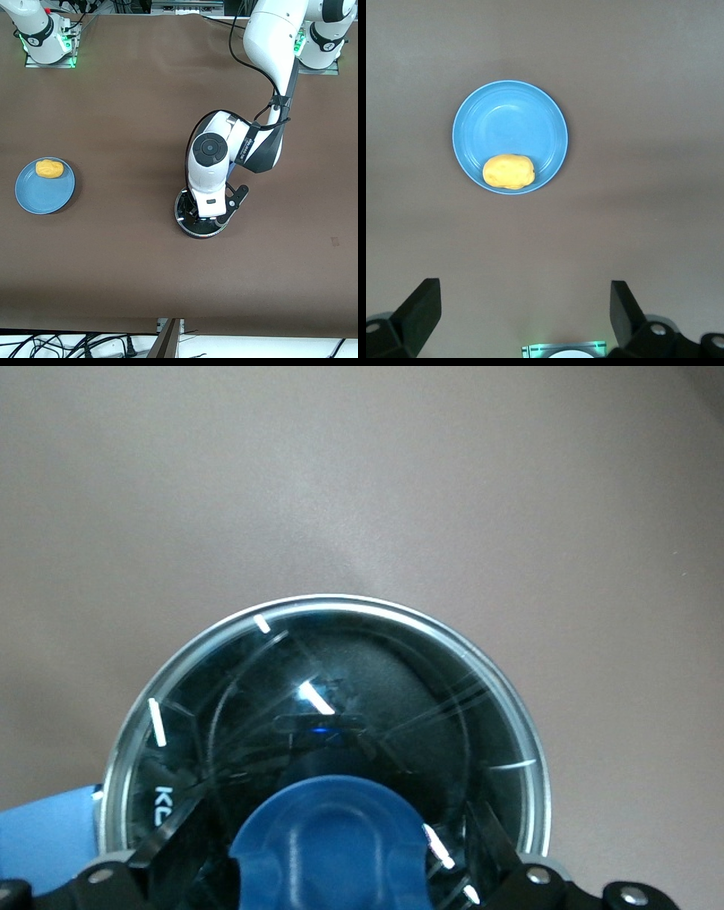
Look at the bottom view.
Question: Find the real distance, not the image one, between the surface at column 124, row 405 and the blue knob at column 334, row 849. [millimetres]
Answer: 260

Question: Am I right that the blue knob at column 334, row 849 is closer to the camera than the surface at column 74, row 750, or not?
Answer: yes

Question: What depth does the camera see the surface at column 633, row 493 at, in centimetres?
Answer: 26.3

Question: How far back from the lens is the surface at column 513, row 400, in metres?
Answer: 0.258

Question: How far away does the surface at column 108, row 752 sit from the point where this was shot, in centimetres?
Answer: 25.0

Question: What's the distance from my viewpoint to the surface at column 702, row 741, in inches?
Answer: 10.6

